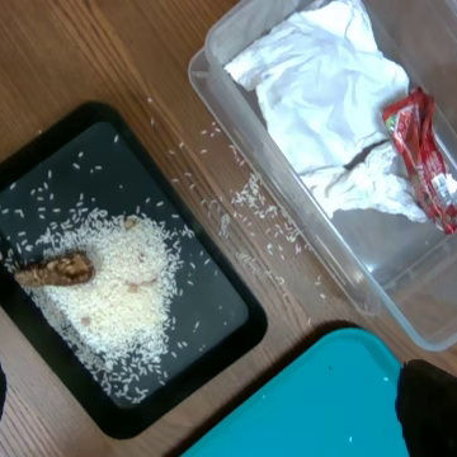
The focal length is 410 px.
Actual length of the black tray at pixel 50,165, please. around 11.4 inches
how far is the black tray at pixel 50,165 from the red wrapper at pixel 419,151 in real life around 13.7 inches
Confirm or deny: the black tray at pixel 50,165 is wider than 5.7 inches. yes
Camera distance of the crumpled napkin? around 14.9 inches
Depth to the big teal tray at pixel 329,394, please. around 16.8 inches
